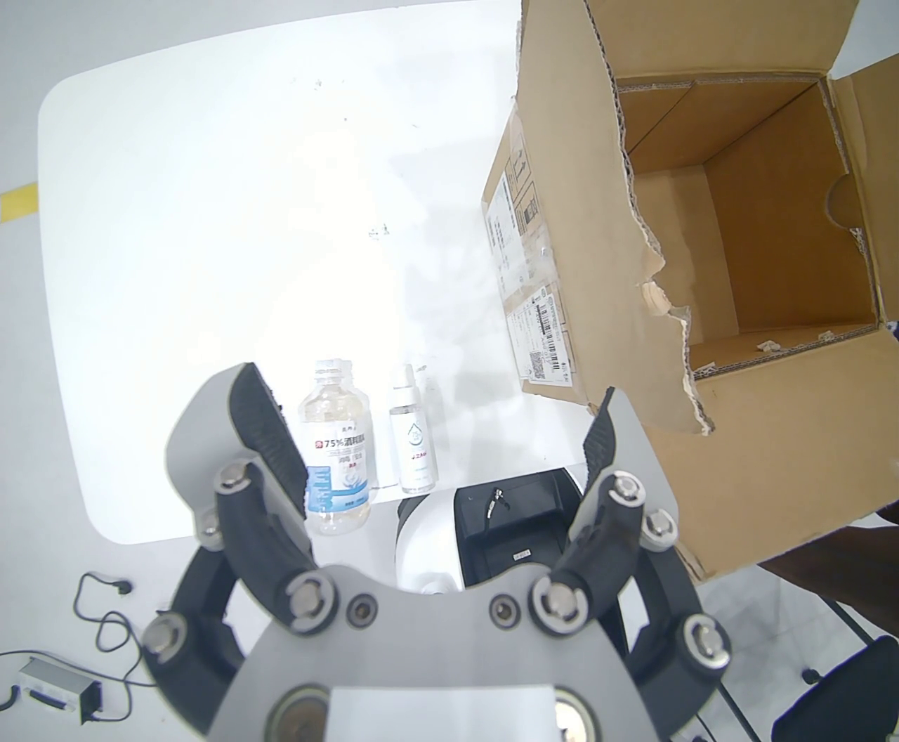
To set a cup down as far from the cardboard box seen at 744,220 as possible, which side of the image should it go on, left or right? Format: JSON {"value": "left"}
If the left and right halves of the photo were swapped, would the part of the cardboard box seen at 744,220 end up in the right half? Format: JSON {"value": "no"}
